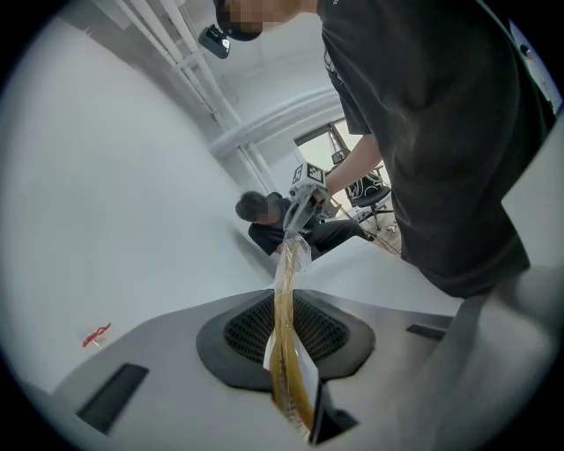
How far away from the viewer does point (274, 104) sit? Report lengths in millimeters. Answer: 1767 mm
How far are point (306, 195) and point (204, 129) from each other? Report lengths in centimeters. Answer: 247.3 cm
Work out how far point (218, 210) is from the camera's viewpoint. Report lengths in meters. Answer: 0.931 m
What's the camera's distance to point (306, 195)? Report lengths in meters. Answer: 0.321 m
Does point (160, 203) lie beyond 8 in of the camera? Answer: Yes
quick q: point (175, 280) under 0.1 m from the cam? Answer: No
